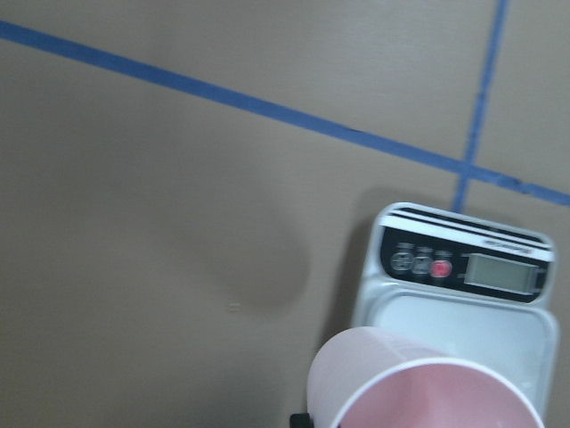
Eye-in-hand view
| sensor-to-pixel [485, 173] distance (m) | 0.31 |
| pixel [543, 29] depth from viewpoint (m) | 0.32 |
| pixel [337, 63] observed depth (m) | 0.28 |
